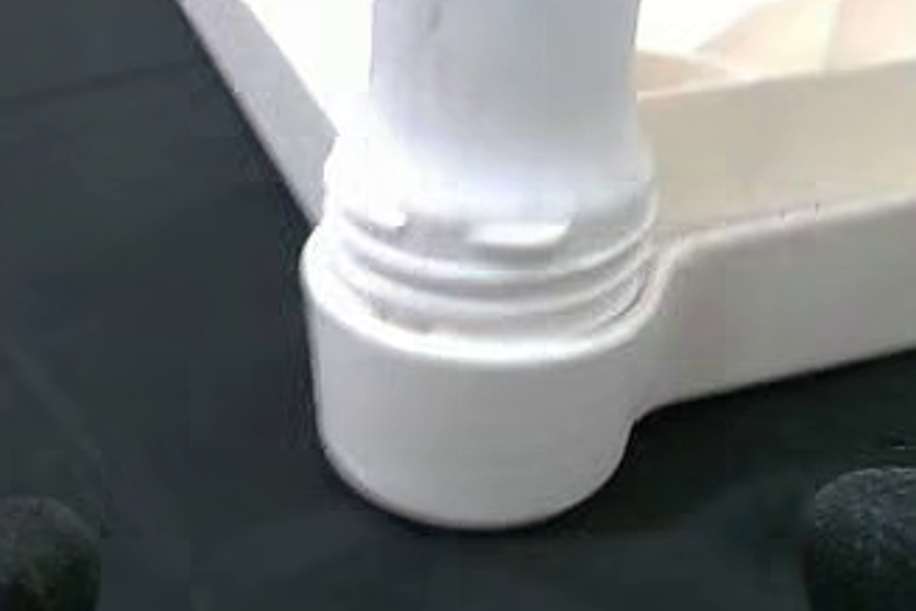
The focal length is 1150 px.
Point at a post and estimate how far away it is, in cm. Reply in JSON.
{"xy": [484, 266], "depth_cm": 16.0}
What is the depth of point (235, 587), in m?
0.180
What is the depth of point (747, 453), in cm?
20.6
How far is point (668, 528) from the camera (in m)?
0.191
